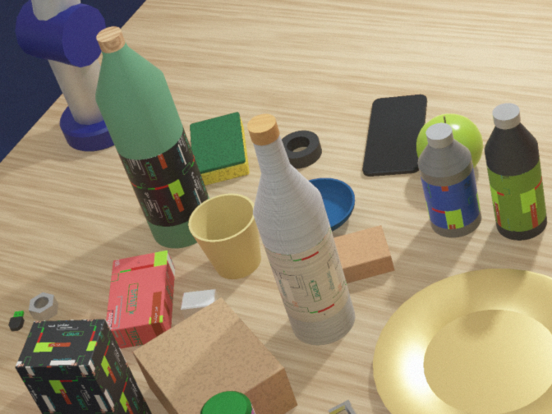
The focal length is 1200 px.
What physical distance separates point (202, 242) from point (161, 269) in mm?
76

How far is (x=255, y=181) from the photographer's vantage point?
162.0 centimetres

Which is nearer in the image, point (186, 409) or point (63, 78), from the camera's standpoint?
point (186, 409)

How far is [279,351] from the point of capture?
138.4 centimetres

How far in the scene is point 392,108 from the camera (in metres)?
1.653

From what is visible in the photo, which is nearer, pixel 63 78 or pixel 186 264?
pixel 186 264

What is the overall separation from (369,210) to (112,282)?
33.6 cm

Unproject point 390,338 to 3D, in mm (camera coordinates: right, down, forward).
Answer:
(128, 147, 1342)

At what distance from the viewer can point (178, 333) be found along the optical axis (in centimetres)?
135.0

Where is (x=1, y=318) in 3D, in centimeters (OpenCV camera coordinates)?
(-35.6, 14.4, 154.0)

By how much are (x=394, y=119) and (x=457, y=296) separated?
0.350 m

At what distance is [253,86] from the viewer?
178.4cm

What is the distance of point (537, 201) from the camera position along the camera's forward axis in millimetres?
1392

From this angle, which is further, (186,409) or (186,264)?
(186,264)

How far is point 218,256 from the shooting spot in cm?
145.5

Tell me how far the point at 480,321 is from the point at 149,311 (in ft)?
1.288

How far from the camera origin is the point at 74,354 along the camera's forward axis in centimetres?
121.6
